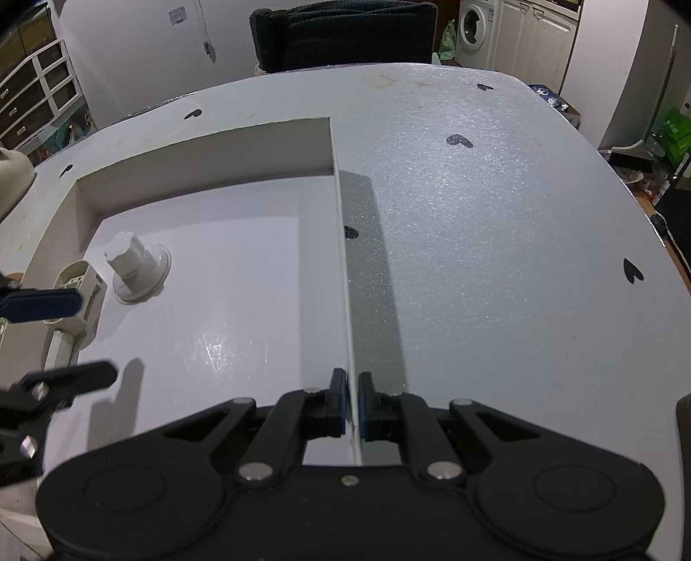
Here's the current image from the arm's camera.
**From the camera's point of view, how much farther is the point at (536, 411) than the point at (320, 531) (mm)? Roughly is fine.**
113 mm.

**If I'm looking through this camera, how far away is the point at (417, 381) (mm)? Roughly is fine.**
168 mm.

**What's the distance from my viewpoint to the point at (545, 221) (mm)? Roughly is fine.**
226 mm.

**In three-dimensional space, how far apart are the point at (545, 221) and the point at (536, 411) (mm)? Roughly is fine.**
157 mm.

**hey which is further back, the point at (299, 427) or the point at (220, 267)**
The point at (220, 267).

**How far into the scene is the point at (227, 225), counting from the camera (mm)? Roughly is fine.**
230 mm.

